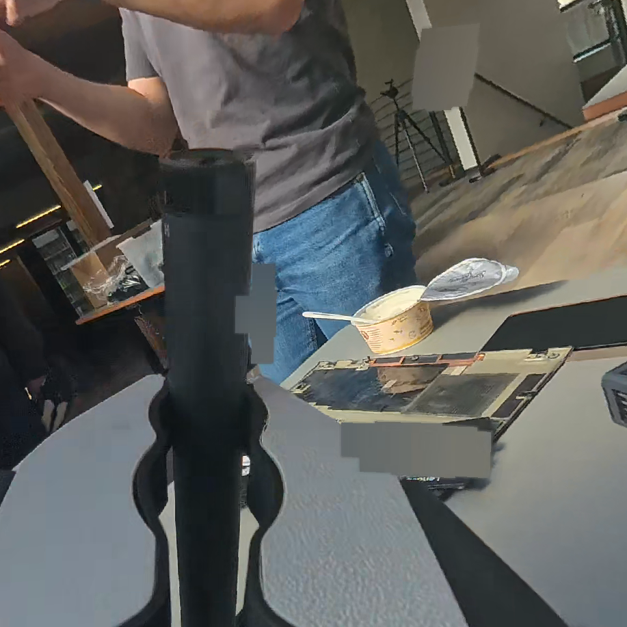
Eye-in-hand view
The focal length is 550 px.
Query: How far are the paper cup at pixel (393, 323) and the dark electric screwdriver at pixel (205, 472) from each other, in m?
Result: 0.562 m
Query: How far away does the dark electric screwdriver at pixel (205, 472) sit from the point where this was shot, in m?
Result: 0.115 m
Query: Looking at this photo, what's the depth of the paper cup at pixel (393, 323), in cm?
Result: 66.7 cm
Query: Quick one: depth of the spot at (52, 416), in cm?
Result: 132.4 cm
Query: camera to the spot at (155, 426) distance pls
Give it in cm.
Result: 10.1 cm
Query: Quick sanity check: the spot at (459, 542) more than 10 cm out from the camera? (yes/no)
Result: No
